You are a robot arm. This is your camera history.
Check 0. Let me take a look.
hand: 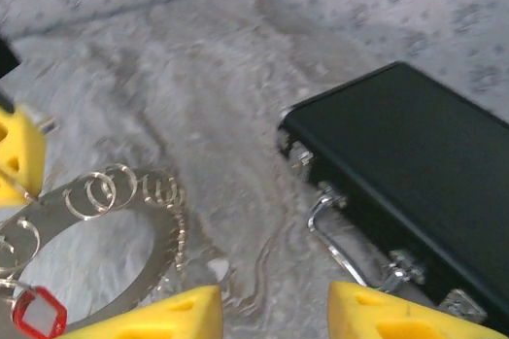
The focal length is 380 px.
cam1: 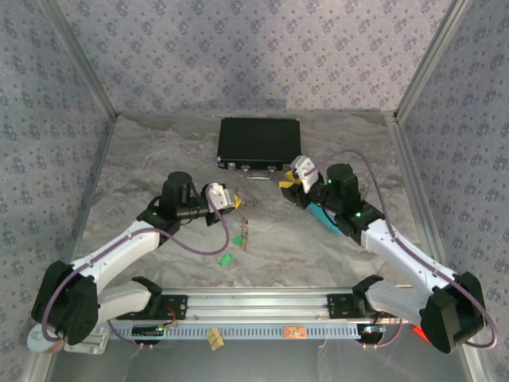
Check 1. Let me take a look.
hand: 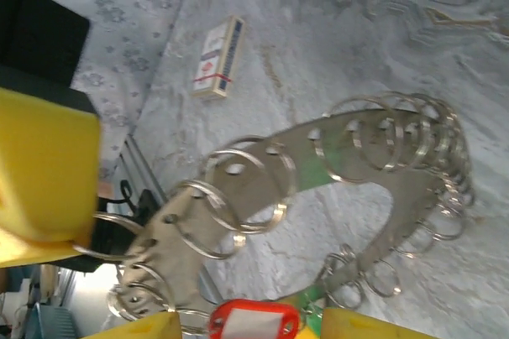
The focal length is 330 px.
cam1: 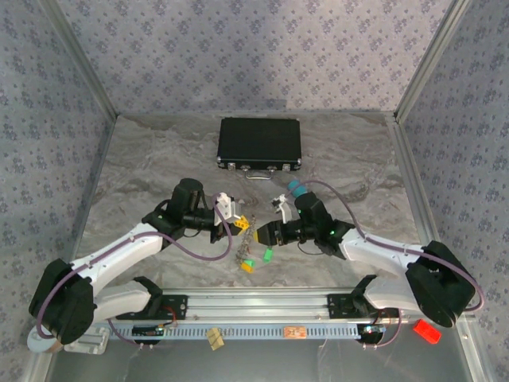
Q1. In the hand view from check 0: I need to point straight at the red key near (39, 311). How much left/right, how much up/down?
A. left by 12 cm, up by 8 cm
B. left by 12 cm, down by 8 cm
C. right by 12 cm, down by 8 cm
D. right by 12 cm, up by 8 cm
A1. B.

